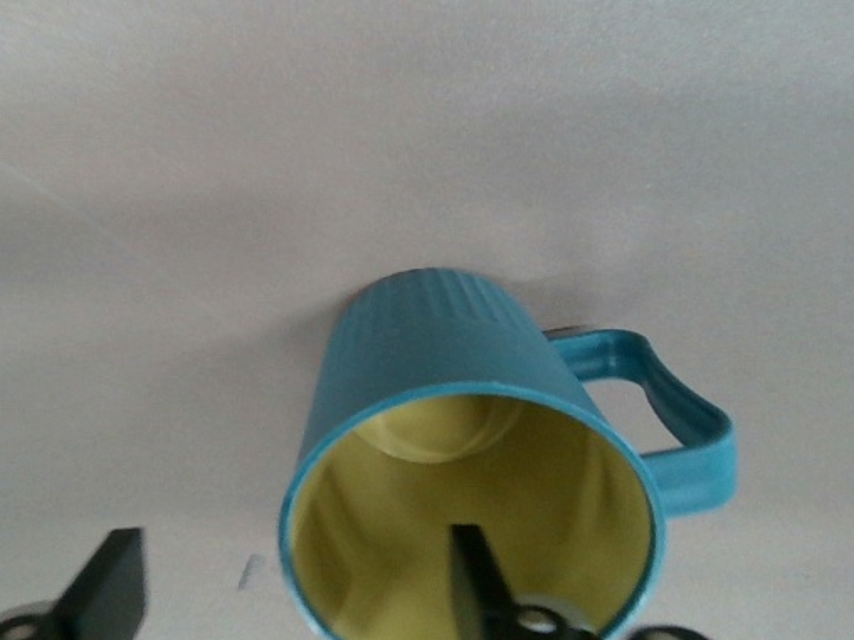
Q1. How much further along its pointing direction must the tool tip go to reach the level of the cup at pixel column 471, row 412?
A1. 2.4 inches.

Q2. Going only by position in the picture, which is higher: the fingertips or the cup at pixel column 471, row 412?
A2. The cup at pixel column 471, row 412.

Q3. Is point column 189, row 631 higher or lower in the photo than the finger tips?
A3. Lower.

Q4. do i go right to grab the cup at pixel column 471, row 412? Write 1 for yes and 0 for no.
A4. 1

